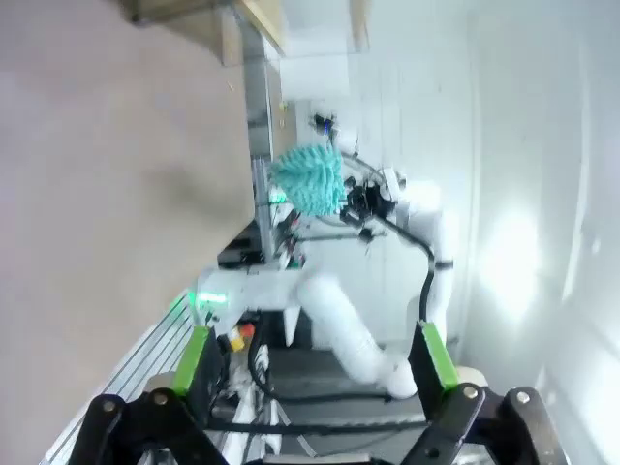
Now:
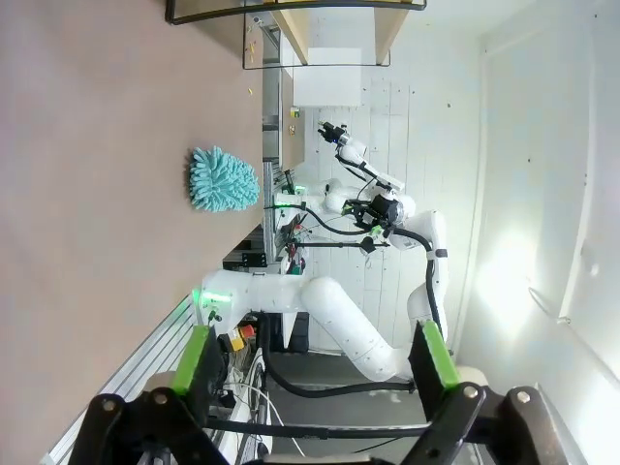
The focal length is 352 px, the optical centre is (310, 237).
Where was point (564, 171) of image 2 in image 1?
[559, 151]
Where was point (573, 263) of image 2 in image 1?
[573, 242]
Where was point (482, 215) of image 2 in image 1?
[480, 199]
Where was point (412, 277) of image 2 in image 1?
[413, 265]
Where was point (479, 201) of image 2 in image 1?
[475, 185]
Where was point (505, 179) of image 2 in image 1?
[500, 162]
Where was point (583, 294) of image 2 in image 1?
[585, 273]
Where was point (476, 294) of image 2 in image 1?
[478, 281]
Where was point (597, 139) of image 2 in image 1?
[590, 117]
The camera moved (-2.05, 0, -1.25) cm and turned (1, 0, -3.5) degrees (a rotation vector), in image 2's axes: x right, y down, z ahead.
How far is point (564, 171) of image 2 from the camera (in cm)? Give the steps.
Match in image 1: (559, 151)
Lens distortion: too large to triangulate
Depth ≈ 234.3 cm
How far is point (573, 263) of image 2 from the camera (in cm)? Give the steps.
Match in image 1: (573, 242)
Lens distortion: too large to triangulate
Depth ≈ 224.5 cm
